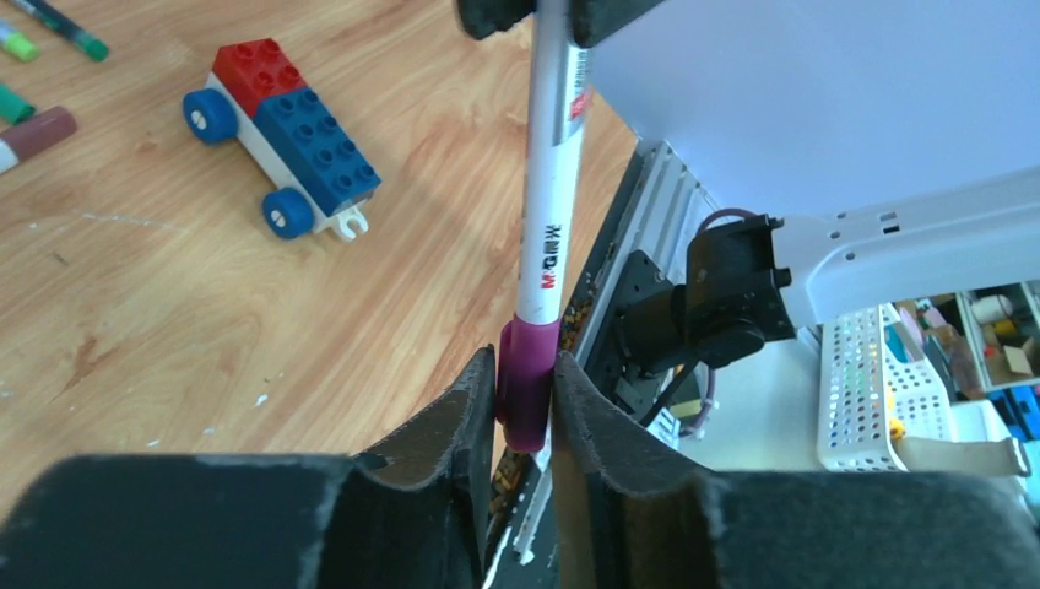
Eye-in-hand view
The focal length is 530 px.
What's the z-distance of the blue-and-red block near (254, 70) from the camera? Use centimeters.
26.8 cm
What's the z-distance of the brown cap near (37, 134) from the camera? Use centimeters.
23.0 cm
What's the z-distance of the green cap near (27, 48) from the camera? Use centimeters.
24.1 cm
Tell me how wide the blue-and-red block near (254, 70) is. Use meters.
0.035 m
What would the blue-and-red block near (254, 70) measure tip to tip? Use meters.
0.098 m
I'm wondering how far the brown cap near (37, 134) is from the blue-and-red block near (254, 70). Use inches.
3.8 in
